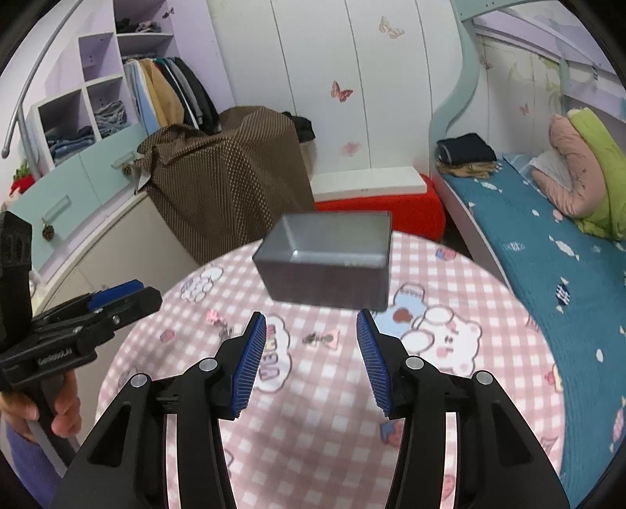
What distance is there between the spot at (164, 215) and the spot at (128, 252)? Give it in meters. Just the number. 0.247
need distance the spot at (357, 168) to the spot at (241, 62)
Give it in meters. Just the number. 1.002
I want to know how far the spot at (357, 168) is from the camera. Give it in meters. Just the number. 1.431
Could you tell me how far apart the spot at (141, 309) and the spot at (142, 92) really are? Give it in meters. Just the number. 1.153
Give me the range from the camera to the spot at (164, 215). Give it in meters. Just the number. 0.892
